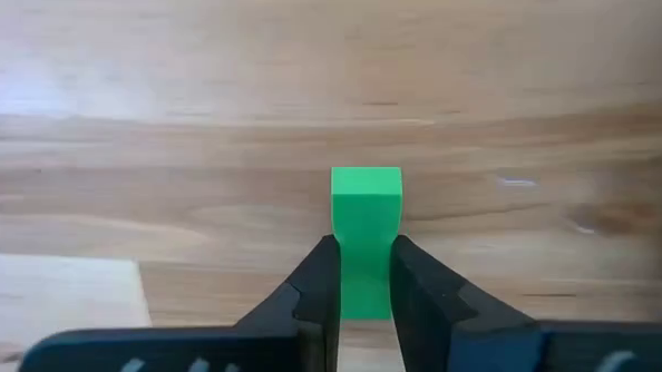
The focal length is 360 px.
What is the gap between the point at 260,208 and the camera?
12.2 centimetres

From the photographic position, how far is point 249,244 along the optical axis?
0.13 meters

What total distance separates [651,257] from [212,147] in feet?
0.48

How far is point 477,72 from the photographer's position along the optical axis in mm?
102

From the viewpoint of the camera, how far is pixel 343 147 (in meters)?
0.11

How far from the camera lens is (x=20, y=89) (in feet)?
0.38

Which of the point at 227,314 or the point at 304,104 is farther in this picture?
the point at 227,314

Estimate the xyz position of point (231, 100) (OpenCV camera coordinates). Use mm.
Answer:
(-31, -26, 111)

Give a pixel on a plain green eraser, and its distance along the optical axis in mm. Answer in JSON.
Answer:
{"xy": [366, 228], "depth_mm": 99}

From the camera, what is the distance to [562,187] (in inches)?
4.31

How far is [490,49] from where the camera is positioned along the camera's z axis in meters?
0.10

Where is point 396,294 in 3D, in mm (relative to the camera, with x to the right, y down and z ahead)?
(17, 28, 92)

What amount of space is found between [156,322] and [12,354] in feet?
0.24

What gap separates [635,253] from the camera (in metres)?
0.11

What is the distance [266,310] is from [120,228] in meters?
0.09

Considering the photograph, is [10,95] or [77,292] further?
[77,292]
